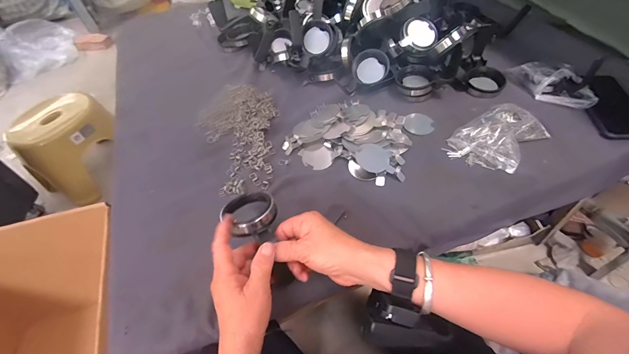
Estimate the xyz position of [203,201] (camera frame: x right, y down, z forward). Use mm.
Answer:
(-180, 40, 505)

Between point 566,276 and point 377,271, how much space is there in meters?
0.643

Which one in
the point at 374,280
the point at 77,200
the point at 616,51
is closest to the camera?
the point at 374,280

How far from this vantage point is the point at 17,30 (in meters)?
1.890

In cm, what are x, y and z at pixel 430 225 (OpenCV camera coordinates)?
(16.3, 6.8, 43.9)

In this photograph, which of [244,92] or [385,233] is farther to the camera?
[244,92]

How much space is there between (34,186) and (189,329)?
1142mm

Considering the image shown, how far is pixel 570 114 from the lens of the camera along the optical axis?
1.783 ft

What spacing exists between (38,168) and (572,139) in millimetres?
1425

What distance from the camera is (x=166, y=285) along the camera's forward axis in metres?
0.425

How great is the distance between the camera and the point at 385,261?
0.324 m

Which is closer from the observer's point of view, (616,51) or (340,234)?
(340,234)

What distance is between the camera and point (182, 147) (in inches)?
22.25

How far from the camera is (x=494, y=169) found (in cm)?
48.0

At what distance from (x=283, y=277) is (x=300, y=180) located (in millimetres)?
166

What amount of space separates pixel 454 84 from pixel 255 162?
401 millimetres

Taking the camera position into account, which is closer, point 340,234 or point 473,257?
point 340,234

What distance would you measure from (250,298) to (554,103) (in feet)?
1.976

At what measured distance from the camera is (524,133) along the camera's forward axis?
0.497 meters

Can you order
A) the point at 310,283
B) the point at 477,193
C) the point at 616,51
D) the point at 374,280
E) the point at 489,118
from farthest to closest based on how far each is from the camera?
1. the point at 616,51
2. the point at 489,118
3. the point at 477,193
4. the point at 310,283
5. the point at 374,280

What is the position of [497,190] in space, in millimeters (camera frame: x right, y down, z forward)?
(272, 20, 465)

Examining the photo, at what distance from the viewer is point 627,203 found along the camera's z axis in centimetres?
100.3

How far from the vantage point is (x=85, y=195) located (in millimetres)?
1135
